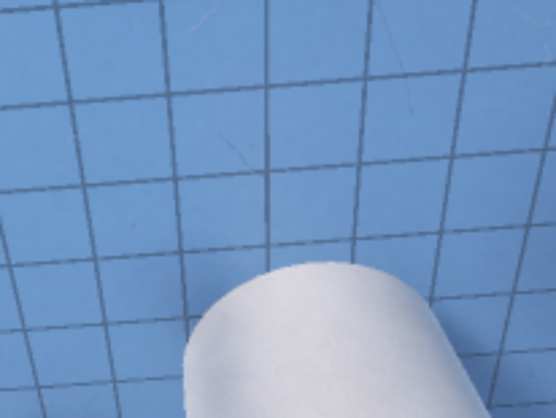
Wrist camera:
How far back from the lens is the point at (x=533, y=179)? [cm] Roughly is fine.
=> 18 cm.
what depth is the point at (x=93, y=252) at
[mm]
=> Its depth is about 166 mm.
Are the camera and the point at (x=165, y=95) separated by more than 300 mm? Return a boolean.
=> False
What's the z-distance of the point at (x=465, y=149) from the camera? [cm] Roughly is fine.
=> Roughly 17 cm.
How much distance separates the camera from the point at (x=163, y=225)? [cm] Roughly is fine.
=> 16 cm.
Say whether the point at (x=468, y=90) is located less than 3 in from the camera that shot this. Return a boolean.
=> False
